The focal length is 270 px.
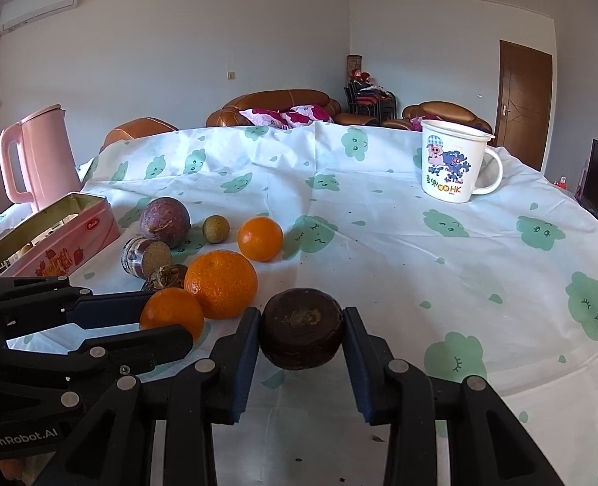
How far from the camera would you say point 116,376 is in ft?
0.249

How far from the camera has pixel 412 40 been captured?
301.7 cm

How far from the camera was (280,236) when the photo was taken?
8.13 inches

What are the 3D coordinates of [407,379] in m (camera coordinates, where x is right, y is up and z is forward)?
(0.033, -0.041, 0.068)

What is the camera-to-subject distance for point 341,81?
12.595ft

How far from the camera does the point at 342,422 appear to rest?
0.102 metres

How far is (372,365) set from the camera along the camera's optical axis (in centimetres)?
7.8

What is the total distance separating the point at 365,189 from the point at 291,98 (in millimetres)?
3112

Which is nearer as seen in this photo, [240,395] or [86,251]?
[240,395]

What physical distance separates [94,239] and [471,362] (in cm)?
34.4

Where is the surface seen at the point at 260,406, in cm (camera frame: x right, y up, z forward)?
(-1.8, -7.8, 11.0)

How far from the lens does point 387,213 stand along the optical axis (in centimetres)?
27.5

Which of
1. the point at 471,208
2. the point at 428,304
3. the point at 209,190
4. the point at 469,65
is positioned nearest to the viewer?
the point at 428,304

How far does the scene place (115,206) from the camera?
33.1 cm

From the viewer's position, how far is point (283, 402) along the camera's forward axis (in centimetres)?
11.2

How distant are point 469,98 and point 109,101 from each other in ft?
14.643

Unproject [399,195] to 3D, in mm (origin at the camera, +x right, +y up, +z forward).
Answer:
(128, 61, 320)

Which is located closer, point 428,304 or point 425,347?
point 425,347

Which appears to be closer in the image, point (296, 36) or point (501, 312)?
point (501, 312)

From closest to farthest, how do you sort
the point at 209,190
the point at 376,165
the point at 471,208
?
the point at 471,208 < the point at 209,190 < the point at 376,165

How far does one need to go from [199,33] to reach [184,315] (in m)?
3.069

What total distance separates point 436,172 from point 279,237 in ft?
0.745

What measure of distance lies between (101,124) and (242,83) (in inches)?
64.94
